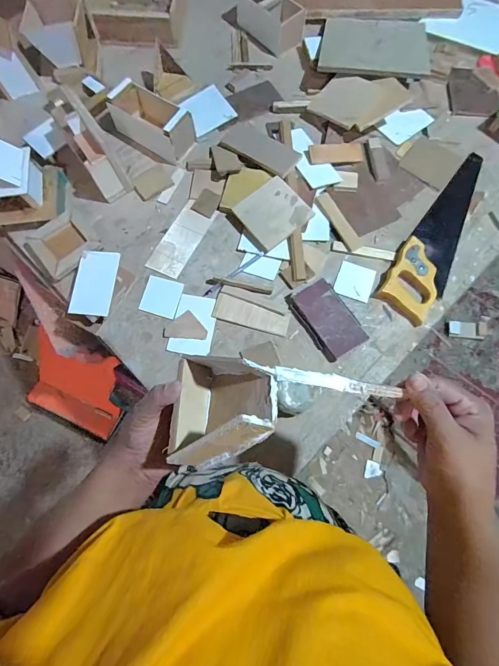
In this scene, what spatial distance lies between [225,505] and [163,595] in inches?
5.03

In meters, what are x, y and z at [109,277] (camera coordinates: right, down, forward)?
(-0.244, -0.096, 0.595)

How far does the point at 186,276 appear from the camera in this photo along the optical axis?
2.131ft

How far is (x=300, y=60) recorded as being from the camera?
788 mm

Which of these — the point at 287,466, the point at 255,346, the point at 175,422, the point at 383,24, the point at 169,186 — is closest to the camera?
the point at 175,422

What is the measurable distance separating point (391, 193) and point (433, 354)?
0.700 metres

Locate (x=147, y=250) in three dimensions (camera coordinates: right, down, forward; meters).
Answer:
(-0.198, -0.160, 0.662)

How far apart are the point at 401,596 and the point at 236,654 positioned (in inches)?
5.51

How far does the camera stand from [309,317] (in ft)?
1.972

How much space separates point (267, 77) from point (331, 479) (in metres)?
1.183

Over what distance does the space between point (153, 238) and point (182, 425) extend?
47.7 centimetres

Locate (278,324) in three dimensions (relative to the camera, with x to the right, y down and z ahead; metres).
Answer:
(0.052, -0.015, 0.616)

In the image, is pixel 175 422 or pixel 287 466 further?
pixel 287 466

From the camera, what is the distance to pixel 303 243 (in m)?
0.661

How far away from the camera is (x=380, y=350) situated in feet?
1.975

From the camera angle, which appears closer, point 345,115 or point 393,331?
point 393,331

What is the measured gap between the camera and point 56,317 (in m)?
0.722

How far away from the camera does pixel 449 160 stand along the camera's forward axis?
27.79 inches

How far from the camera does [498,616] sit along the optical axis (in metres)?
0.273

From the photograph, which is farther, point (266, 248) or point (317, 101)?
point (317, 101)

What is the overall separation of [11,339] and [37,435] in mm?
396

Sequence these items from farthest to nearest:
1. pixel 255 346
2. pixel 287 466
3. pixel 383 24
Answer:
1. pixel 383 24
2. pixel 255 346
3. pixel 287 466

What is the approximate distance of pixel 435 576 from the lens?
1.013 feet
